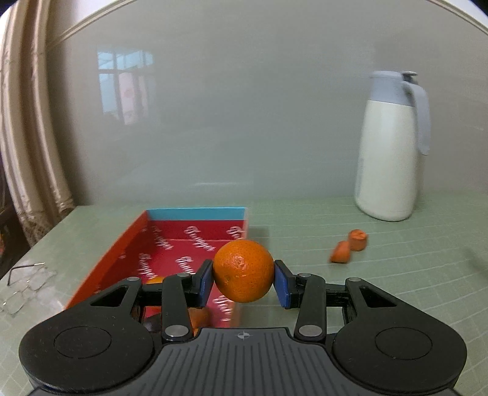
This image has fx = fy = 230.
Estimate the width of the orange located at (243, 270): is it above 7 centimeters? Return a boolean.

False

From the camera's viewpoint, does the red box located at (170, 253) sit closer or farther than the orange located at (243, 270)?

farther

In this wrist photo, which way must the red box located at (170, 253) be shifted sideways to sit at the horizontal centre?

right

